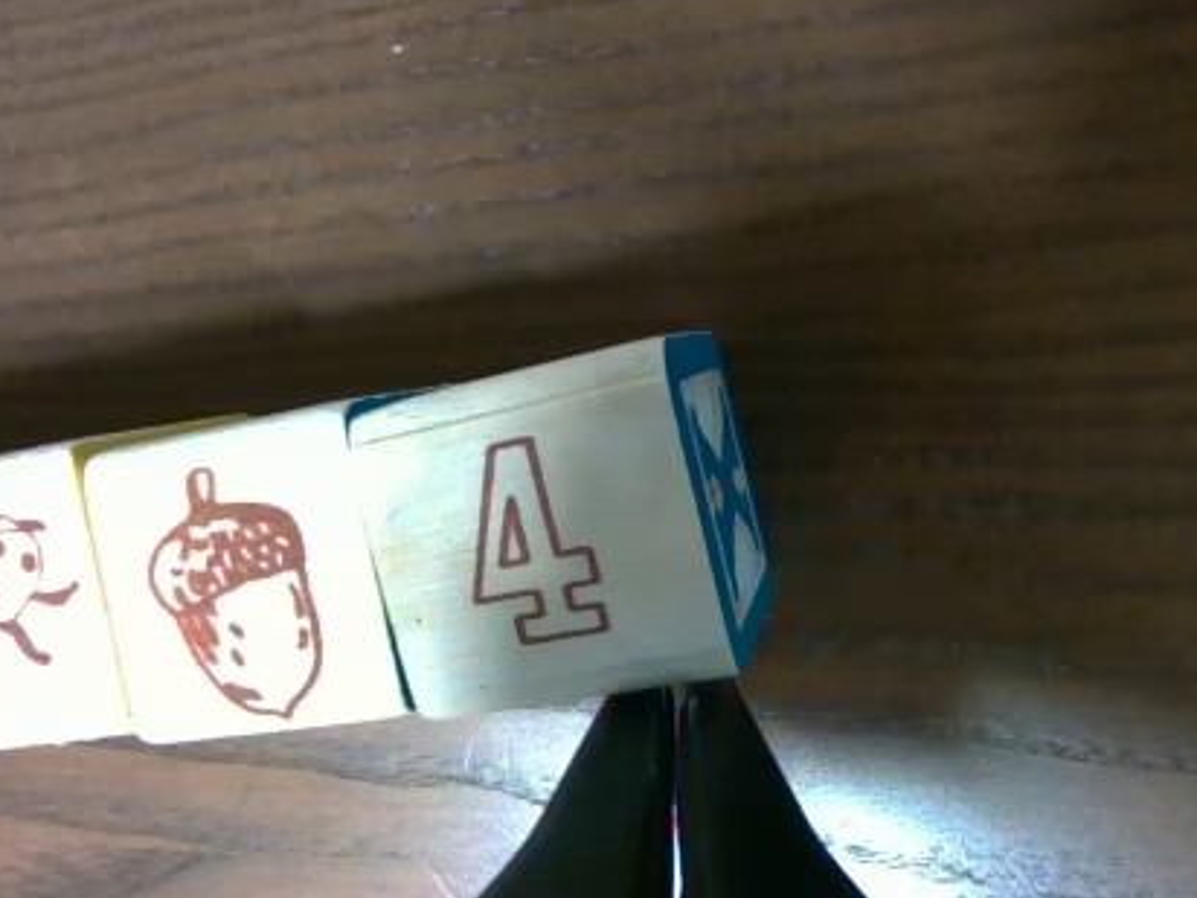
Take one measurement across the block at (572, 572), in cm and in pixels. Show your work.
Real size ≈ 2.9 cm
Endpoints: (526, 371), (601, 693)
Apparent size = sqrt((601 - 526)^2 + (693 - 371)^2) = 331 px
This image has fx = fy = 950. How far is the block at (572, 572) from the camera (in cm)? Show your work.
Distance = focal length * real size / apparent size = 950 * 2.9 / 331 = 8.3 cm
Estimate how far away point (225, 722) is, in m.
0.090
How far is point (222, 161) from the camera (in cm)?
12.0
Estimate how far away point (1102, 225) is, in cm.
9.8
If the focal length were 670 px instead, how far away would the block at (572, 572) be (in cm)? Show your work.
Distance = focal length * real size / apparent size = 670 * 2.9 / 331 = 5.9 cm
